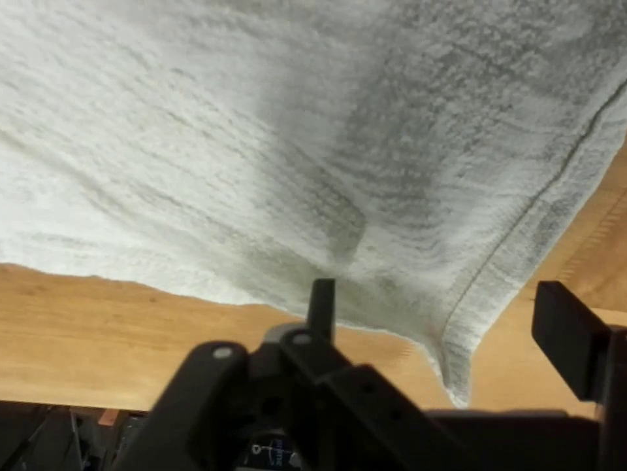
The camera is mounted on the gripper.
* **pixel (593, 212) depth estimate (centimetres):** 17
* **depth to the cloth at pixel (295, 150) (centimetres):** 15
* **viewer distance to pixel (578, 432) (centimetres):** 9
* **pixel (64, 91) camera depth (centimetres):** 15
